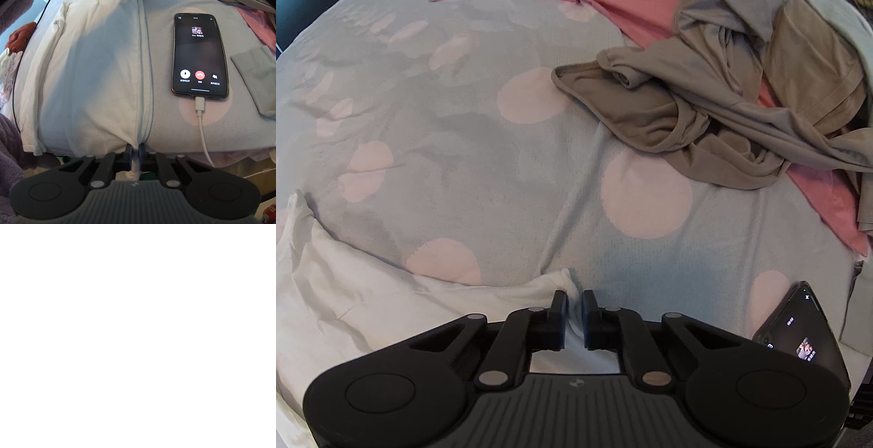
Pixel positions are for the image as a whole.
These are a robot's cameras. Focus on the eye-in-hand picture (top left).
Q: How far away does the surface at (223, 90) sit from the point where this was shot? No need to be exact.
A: around 5 in
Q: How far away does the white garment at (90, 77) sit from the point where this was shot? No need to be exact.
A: around 8 in
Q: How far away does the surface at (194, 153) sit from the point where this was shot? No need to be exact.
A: around 5 in
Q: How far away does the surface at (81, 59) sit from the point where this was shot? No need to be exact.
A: around 8 in
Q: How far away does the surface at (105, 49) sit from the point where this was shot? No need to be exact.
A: around 8 in
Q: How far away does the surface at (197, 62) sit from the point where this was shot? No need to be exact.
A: around 5 in
